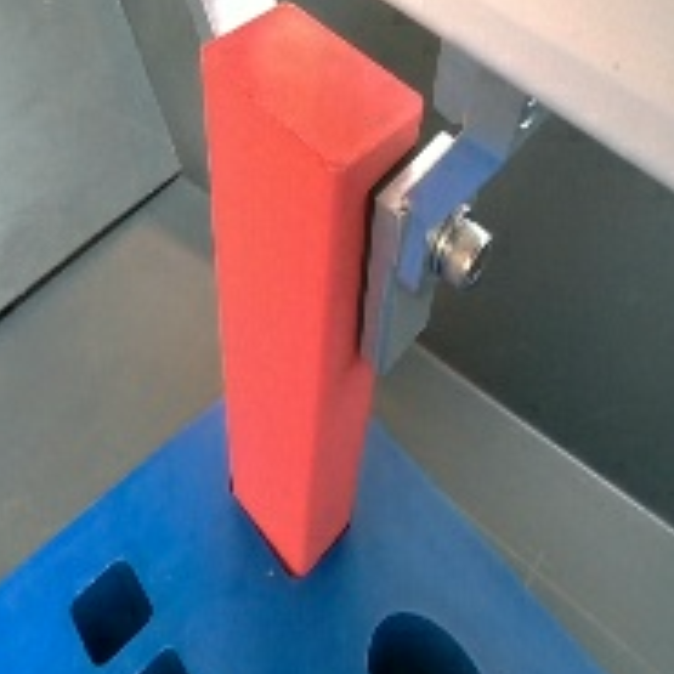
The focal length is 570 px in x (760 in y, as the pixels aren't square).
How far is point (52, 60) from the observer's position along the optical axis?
1.183ft

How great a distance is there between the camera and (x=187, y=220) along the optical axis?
0.377 m

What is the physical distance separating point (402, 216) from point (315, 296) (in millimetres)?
24

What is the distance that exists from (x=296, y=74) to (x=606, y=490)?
230 mm

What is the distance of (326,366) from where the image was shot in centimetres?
13.4

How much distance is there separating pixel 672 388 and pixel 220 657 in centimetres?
20.3

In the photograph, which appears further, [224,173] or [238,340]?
[238,340]

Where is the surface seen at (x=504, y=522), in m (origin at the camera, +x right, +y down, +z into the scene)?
(0.077, 0.064, 0.265)

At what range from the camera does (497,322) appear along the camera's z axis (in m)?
0.289

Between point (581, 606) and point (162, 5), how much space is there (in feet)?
1.156

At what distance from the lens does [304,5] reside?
1.017ft

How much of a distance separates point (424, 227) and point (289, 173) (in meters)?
0.027

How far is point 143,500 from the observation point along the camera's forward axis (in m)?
0.209

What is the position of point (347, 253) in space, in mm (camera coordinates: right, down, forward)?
(2, -13, 116)

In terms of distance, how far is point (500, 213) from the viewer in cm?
27.3

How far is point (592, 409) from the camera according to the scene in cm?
27.3

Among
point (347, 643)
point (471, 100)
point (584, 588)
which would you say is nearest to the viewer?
point (471, 100)

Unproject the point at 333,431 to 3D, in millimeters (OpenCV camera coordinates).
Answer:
(-1, 20, 156)

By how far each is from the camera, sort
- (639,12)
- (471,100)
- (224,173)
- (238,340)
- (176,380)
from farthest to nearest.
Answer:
(176,380) → (238,340) → (224,173) → (471,100) → (639,12)

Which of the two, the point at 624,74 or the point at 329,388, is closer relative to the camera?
the point at 624,74

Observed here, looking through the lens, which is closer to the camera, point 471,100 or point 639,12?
point 639,12

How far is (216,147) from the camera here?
12.4 centimetres

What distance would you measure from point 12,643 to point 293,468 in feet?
0.358
